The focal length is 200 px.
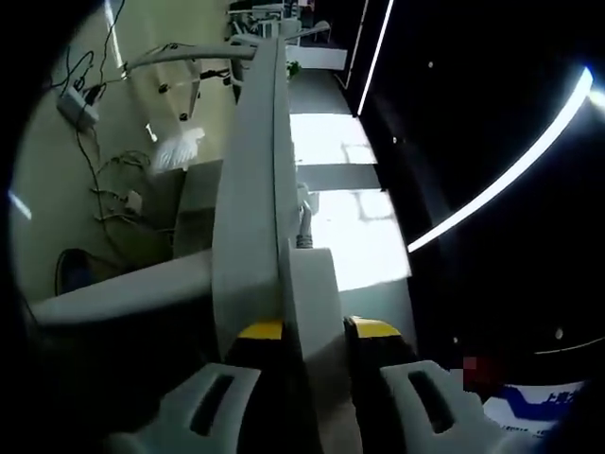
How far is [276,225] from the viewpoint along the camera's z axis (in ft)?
0.640

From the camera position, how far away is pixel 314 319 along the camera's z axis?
0.327 feet

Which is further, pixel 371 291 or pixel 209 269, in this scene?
pixel 371 291

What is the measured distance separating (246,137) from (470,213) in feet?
7.276

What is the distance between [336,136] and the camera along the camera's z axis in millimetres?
4166

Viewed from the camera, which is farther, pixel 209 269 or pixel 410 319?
pixel 410 319

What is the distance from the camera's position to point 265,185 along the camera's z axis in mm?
213

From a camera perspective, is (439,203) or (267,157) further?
(439,203)

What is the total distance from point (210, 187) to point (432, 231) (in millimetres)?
2543

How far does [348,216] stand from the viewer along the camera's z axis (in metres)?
3.420

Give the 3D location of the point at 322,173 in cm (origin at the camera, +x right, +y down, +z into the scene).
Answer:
(13.0, -100.8, 364.8)

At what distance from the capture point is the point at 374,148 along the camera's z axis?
4.023 metres

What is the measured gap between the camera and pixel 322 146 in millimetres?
4002

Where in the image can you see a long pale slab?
(250, 189)

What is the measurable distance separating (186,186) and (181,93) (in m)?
0.674

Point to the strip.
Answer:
[312, 303]

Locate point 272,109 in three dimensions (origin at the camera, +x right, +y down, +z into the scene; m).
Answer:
(-0.070, -0.190, 0.275)

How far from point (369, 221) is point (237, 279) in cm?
340.7

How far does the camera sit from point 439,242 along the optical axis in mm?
2501
